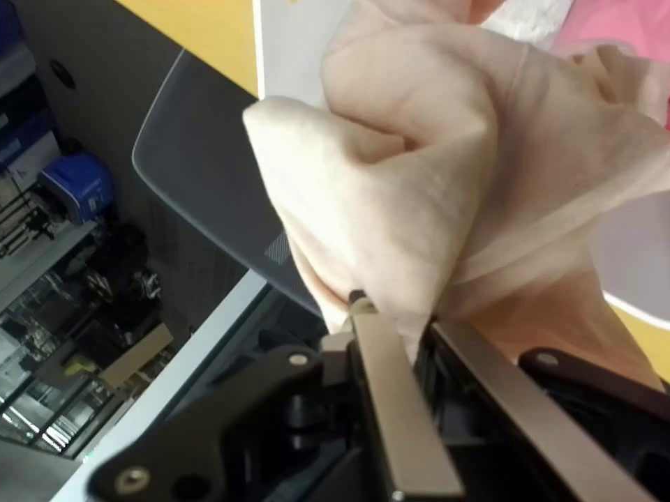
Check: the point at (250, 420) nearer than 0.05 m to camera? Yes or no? No
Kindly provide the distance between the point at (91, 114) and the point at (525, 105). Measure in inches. Somewhere around 144.4 in.
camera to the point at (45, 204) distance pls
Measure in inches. That's 151.8 in.
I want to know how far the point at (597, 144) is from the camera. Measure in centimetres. Depth: 14.9 cm.
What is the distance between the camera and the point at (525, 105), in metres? Close to 0.149 m.
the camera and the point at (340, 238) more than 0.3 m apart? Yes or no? No
